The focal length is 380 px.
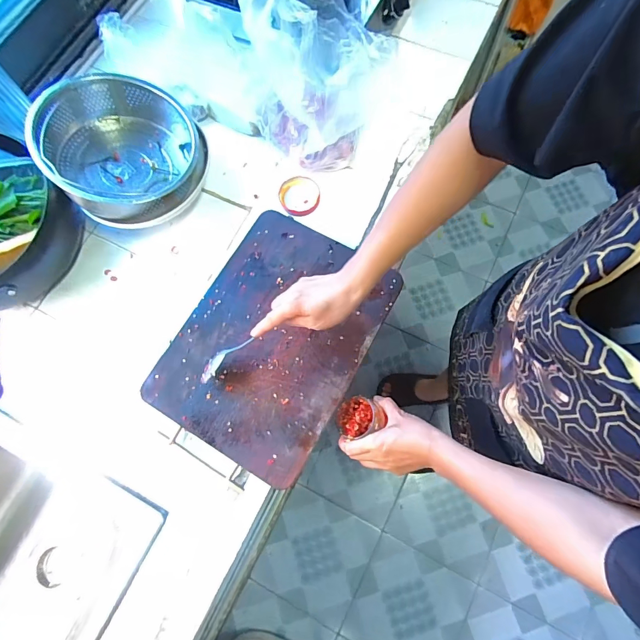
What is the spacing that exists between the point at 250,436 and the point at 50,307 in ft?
1.270

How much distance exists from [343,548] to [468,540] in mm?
386

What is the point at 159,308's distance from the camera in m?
0.617

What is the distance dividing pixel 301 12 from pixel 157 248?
392mm

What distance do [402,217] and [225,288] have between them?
300 millimetres

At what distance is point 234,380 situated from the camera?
53.5cm

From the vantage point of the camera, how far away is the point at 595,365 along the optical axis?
206mm

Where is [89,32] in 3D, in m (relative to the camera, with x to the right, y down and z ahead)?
(-0.467, -0.582, 0.769)

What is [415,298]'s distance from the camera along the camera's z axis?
138.9cm

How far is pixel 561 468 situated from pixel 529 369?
110 millimetres

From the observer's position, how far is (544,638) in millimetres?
1089

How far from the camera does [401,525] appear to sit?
1193mm

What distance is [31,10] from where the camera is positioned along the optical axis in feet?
2.308

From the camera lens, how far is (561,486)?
0.361m

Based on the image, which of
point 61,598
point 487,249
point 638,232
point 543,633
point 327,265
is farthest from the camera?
point 487,249

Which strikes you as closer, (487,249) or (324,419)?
(324,419)

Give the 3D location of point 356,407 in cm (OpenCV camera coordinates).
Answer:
(5.4, 12.8, 55.4)

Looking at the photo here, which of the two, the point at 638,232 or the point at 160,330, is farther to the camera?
the point at 160,330

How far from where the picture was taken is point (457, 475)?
1.388 feet

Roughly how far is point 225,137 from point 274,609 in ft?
4.208

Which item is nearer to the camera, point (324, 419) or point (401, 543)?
point (324, 419)

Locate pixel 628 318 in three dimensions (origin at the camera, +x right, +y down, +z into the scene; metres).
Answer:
(0.182, -0.001, 0.225)

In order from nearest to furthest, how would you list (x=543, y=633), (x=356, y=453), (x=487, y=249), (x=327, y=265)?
(x=356, y=453)
(x=327, y=265)
(x=543, y=633)
(x=487, y=249)
